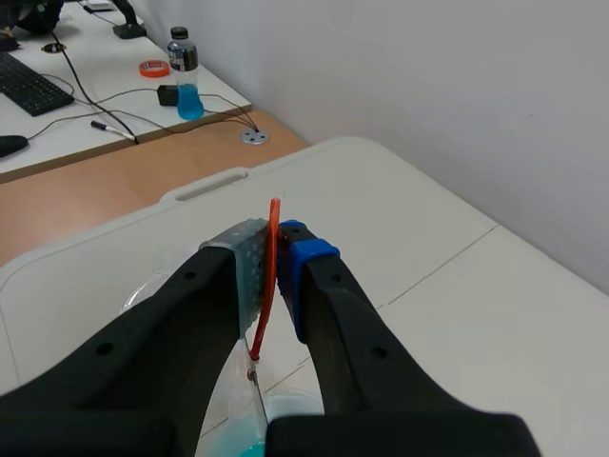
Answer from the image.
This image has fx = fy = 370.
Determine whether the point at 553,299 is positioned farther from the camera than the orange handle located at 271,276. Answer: Yes
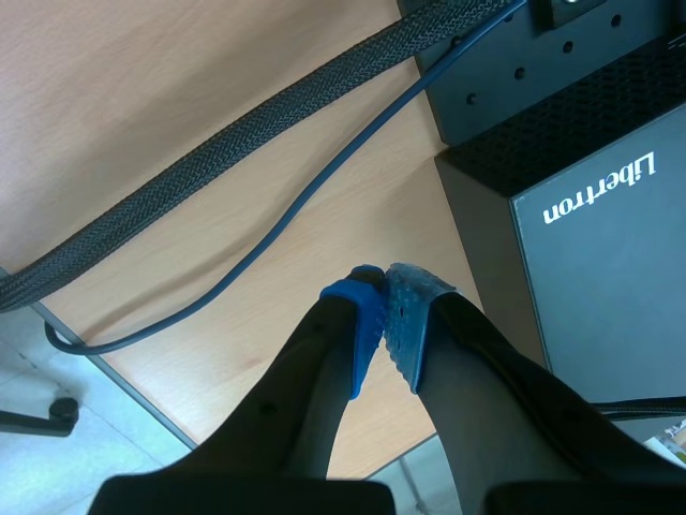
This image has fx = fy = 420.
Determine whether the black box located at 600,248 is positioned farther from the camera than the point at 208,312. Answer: No
